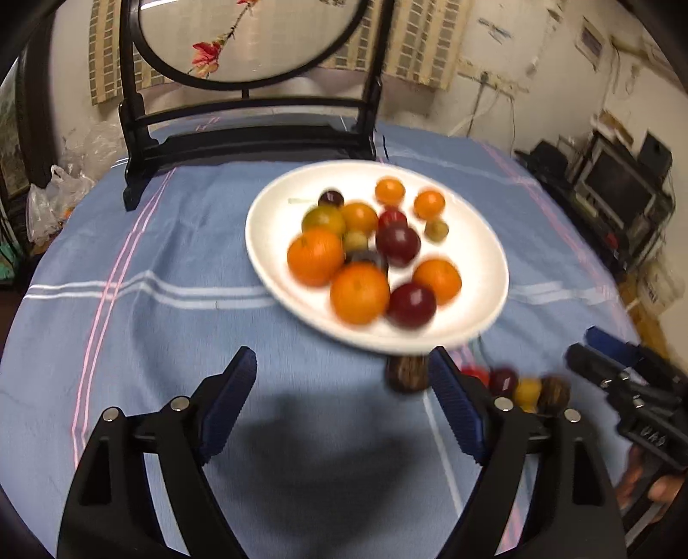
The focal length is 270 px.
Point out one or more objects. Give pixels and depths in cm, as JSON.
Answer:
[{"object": "oranges", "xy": [359, 293], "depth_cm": 17.3}, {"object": "white plate", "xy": [275, 241], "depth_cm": 23.5}]

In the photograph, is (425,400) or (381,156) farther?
(381,156)

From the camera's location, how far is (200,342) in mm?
174

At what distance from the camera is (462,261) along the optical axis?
259 millimetres

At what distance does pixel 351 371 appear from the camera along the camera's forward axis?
0.588 ft

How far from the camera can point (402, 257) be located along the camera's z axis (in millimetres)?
221

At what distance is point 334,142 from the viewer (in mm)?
339

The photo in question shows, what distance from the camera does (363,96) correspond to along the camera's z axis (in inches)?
11.74

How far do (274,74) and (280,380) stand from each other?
342mm

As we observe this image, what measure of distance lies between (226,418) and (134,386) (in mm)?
120

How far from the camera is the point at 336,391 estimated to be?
0.553 feet

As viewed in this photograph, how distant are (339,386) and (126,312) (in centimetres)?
17.8

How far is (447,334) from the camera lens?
0.182 metres

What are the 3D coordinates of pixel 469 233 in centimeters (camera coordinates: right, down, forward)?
(14.7, -5.6, 27.5)

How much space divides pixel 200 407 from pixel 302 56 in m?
0.370

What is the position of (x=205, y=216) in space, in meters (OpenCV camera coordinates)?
(-0.151, -0.073, 0.261)

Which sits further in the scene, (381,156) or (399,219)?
(381,156)

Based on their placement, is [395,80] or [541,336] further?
[395,80]
